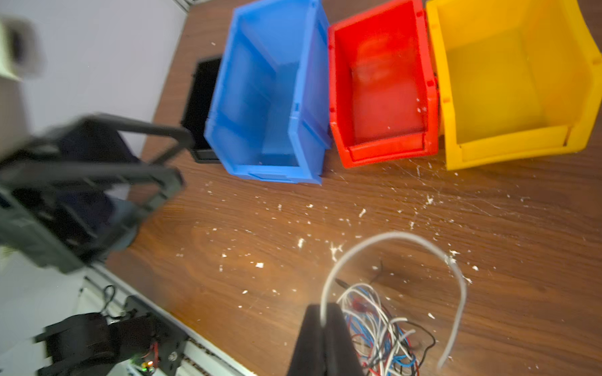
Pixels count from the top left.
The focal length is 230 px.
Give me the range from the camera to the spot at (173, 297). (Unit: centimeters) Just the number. 44.0
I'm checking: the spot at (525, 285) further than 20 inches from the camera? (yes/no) no
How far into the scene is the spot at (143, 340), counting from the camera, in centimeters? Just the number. 41.4
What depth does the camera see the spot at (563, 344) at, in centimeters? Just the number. 20.5
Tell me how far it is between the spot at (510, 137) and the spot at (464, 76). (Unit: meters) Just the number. 0.123
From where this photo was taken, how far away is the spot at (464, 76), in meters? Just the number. 0.298
